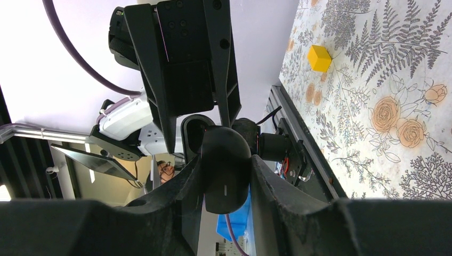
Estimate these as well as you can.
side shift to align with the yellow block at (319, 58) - Right: 15.4 cm
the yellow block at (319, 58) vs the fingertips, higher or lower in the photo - Higher
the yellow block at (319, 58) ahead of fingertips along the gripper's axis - 25.8 cm
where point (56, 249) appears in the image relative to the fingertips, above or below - Below
